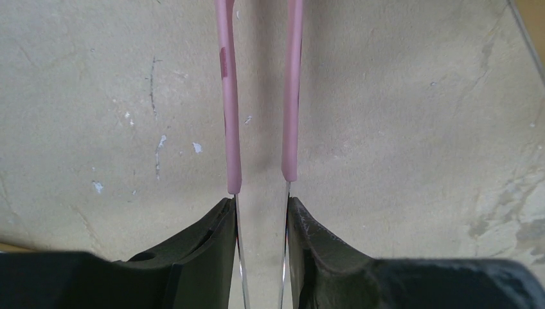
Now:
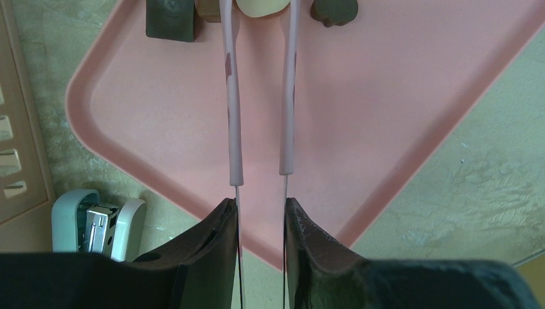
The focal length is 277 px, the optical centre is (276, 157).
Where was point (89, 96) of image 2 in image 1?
out of view
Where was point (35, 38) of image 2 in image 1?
out of view
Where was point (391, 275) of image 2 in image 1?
on the gripper
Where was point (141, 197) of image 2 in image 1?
out of view
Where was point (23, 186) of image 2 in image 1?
out of view
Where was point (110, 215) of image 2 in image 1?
out of view
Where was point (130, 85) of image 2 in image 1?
out of view
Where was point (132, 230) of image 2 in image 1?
out of view
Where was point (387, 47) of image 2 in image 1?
out of view
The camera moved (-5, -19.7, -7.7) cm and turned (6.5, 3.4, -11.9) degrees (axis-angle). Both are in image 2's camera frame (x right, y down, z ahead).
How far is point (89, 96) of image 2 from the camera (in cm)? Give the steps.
Match in image 1: out of view, so can't triangulate
Estimated depth ≈ 18.0 cm
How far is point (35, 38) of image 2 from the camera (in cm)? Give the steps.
Match in image 1: out of view, so can't triangulate
Estimated depth ≈ 17.3 cm
